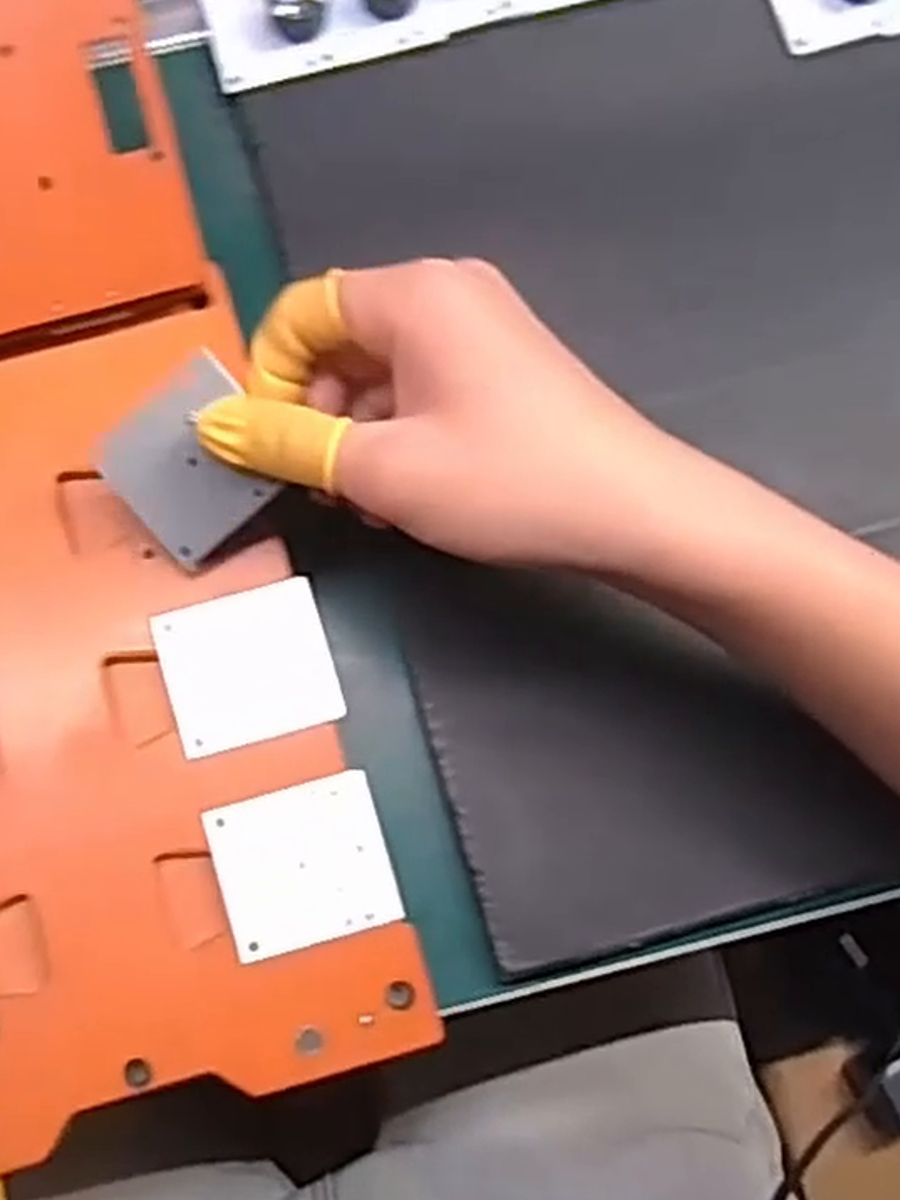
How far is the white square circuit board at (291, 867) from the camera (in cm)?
33.4
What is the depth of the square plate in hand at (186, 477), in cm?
33.2
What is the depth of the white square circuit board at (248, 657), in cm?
34.7
